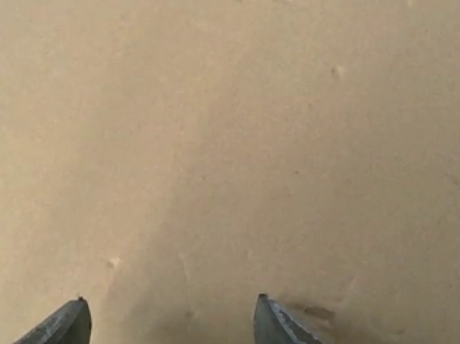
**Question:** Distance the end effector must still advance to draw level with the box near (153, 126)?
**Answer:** 6.6 centimetres

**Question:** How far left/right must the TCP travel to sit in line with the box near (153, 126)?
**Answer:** left 0.7 centimetres

